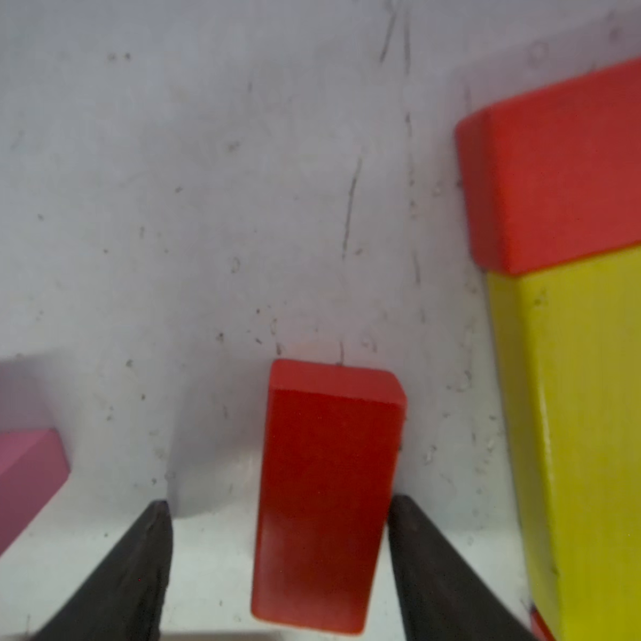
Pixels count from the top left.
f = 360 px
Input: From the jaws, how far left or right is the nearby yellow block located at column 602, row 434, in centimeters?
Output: 6.6 right
